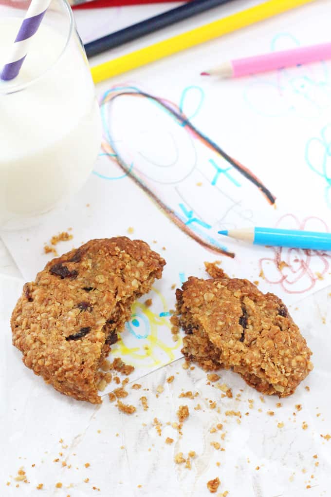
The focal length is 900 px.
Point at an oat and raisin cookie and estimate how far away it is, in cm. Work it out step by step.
Location: (81, 311)
Edge pixels: (36, 373), (130, 239)
Size in the image = sqrt((130 - 36)^2 + (373 - 239)^2) = 164 px
Real size ≈ 7.2 cm
Distance = focal length * real size / size in the image = 900 * 7.2 / 164 = 39.5 cm
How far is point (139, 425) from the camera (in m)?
0.398
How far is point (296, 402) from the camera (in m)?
0.401
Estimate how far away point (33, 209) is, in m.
0.412
